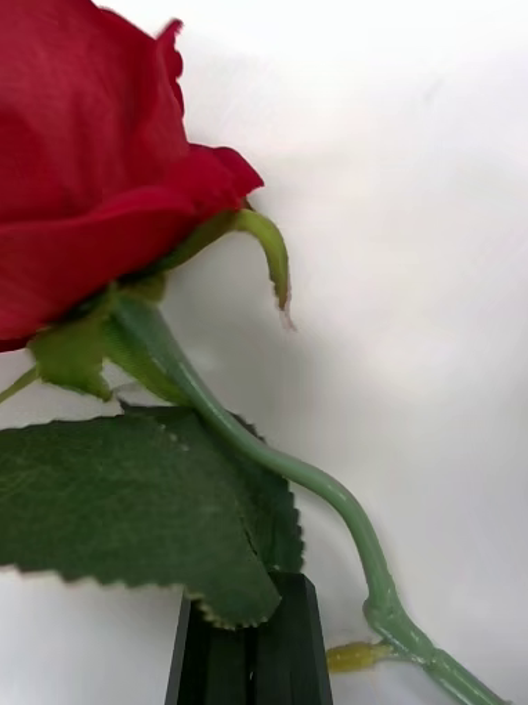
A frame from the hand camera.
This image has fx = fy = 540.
Prompt: Depth to the spot at pixel (470, 643), please.
A. 8.2 in
B. 4.2 in
C. 30.9 in
D. 16.0 in
Response: B

Prompt: does the spot at pixel (389, 98) exceed 8 in in distance from the camera
A. Yes
B. No
Response: B

Prompt: depth of the spot at pixel (485, 188)
A. 2.9 in
B. 5.1 in
Response: B

